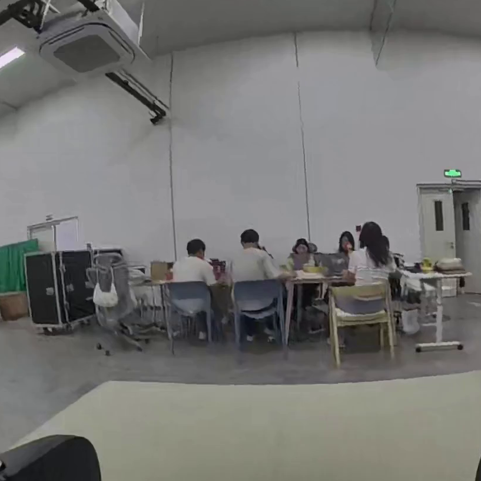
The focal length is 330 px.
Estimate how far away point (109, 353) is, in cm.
347.9
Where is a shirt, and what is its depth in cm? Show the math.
Location: (253, 265)
Edge pixels: (231, 266), (274, 262)
Size in pixels = √((274 - 231)² + (266 - 262)²) = 43 px
True size ≈ 43.5 cm
Distance = focal length × true size / size in pixels = 330 × 43.5 / 43 = 333.8 cm
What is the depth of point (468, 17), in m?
4.67
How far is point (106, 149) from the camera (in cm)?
610.9
